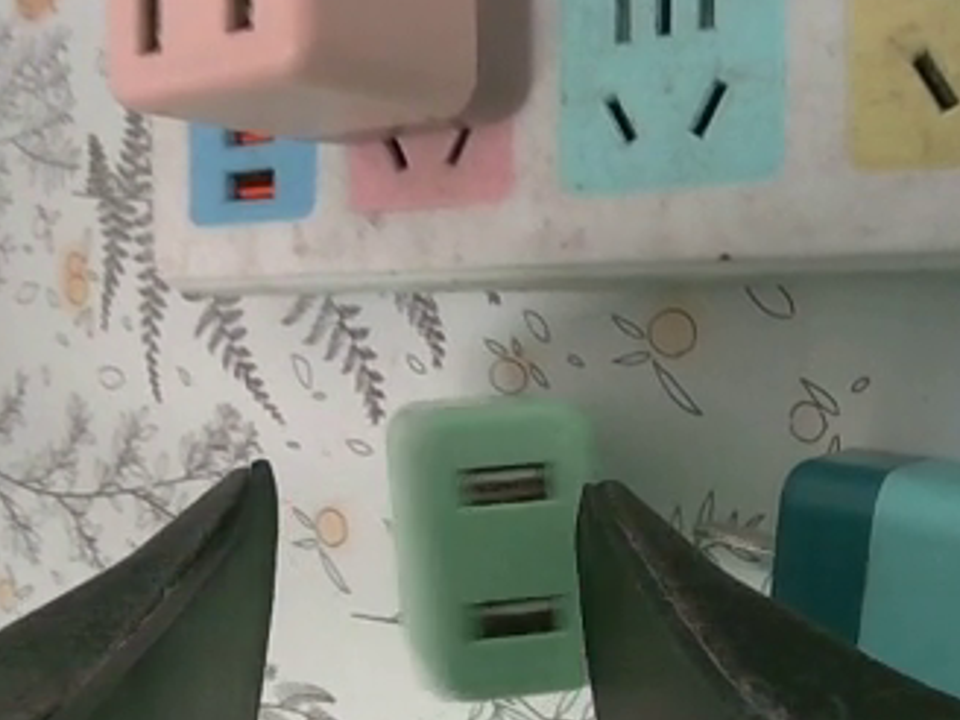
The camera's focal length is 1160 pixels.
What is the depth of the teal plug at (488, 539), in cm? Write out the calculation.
Physical span ≈ 4.3 cm
Edges: (488, 402), (488, 698)
Apparent span = 698 - 402 = 296 px
Distance from the camera = focal length × physical span / apparent span = 1160 × 4.3 / 296 = 16.9 cm
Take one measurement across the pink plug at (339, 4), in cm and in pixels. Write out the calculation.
Physical span ≈ 5.9 cm
Edges: (109, 4), (528, 4)
Apparent span = 528 - 109 = 419 px
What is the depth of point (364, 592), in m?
0.234
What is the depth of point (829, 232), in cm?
13.9
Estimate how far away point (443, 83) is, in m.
0.154
